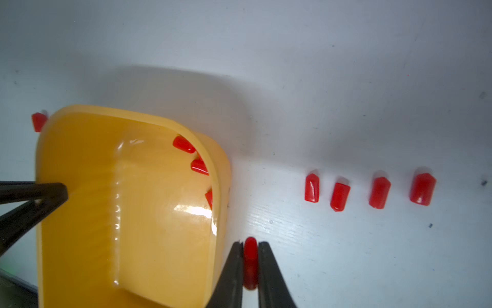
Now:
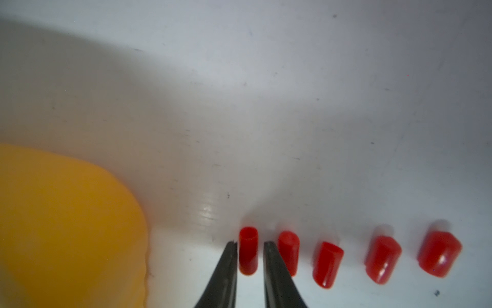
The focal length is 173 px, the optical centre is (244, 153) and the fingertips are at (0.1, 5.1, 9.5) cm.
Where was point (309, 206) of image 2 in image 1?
[326, 158]
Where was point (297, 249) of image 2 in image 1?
[318, 185]
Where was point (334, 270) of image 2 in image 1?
[344, 199]
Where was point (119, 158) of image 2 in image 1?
[214, 131]
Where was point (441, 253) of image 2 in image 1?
[423, 187]
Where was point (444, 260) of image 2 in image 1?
[426, 193]
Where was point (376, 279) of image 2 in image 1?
[374, 205]
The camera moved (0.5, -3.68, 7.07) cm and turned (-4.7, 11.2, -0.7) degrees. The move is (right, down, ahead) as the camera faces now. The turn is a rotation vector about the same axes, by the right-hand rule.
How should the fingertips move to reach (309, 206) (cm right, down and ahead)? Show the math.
In image 1: (326, 158)
Lens distortion: small
With the camera's turn undone = (326, 158) rotated by (4.7, -11.2, 0.7) degrees = (288, 145)
Parallax in y = 145 − 206 = -61 px
Pixels from centre = 145 − 153 = -8 px
Depth = (focal length × move down − pixels from centre × move ahead) / parallax = (173 × (-3.68) − (-8) × 7.07) / (-61) = (-636.64 − (-56.56)) / (-61) = -580.08 / (-61) = 9.5 cm
Right of the camera ≈ 3.6 cm
Down from the camera ≈ 2.7 cm
From the fingertips = (right, down, depth) − fingertips = (3.6, 2.7, 9.5) − (0.1, 5.1, 9.5) = (3.5, -2.4, 0.0) cm
Would the fingertips close on that exact spot? no
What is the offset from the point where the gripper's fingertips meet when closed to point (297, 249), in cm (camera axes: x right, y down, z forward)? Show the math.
In image 1: (318, 185)
Lens distortion: small
With the camera's turn undone = (318, 185) rotated by (4.7, -11.2, 0.7) degrees = (280, 170)
Parallax in y = 170 − 249 = -79 px
Pixels from centre = 170 − 153 = 17 px
Depth = (focal length × move down − pixels from centre × move ahead) / parallax = (173 × (-3.68) − 17 × 7.07) / (-79) = (-636.64 − 120.19) / (-79) = -756.83 / (-79) = 9.6 cm
Right of the camera ≈ 2.9 cm
Down from the camera ≈ 5.0 cm
From the fingertips = (right, down, depth) − fingertips = (2.9, 5.0, 9.6) − (0.1, 5.1, 9.5) = (2.8, -0.1, 0.1) cm
Would the fingertips close on that exact spot? maybe
